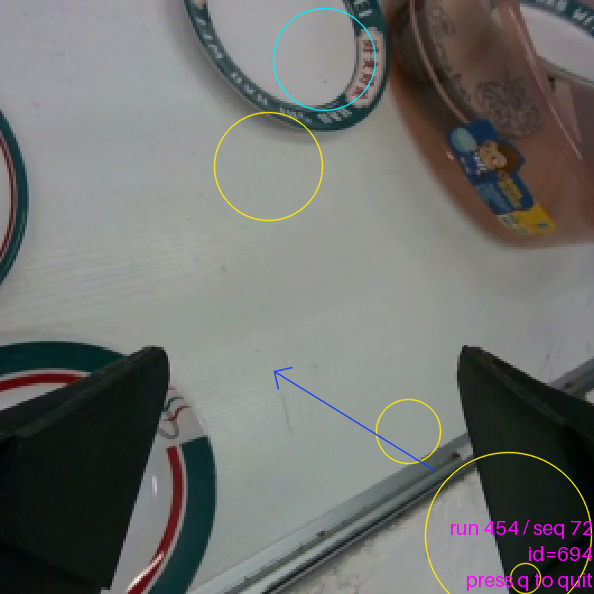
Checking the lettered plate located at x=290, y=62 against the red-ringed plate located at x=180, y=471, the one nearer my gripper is the red-ringed plate.
